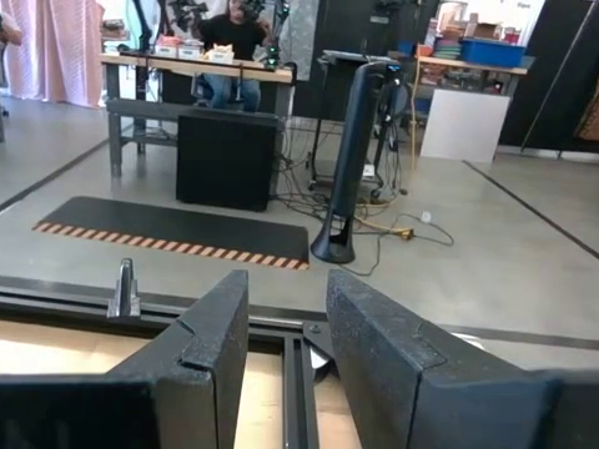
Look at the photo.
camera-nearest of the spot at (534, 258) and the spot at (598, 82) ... the spot at (534, 258)
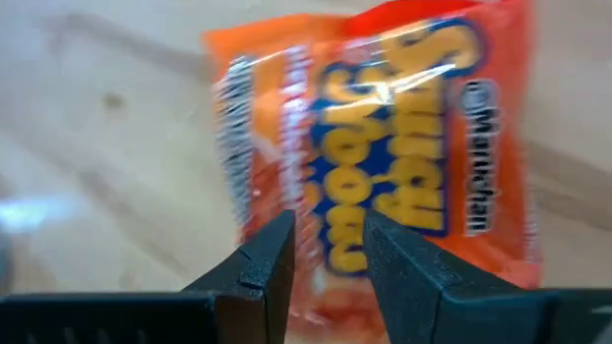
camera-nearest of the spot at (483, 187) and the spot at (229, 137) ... the spot at (483, 187)
